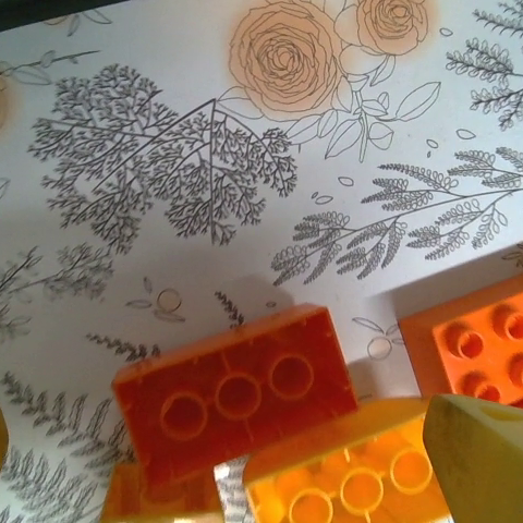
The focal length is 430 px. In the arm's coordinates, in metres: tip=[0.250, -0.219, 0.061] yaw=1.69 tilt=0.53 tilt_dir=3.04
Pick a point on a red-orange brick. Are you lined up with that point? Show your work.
Red-orange brick: at (235, 398)
Spot straight below the gripper: (202, 391)
Error right in the picture ≈ 0.010 m
Error up in the picture ≈ -0.002 m
Picture right, in the arm's axes = (cos(yaw), sin(yaw)) = (cos(1.69), sin(1.69)) = (-0.119, 0.993)
Picture up, in the arm's axes = (-sin(yaw), cos(yaw)) = (-0.993, -0.119)
Move = error right × picture right + error up × picture up = 0.010 × (-0.119, 0.993) + (-0.002) × (-0.993, -0.119) = (0.001, 0.010) m
Goal = tip + move = (0.250, -0.219) + (0.001, 0.010) = (0.251, -0.209) m
Length of the move = √(0.001² + 0.010²) = 0.010 m
Lined up (within 0.02 m)? 0.010 < 0.02, so yes
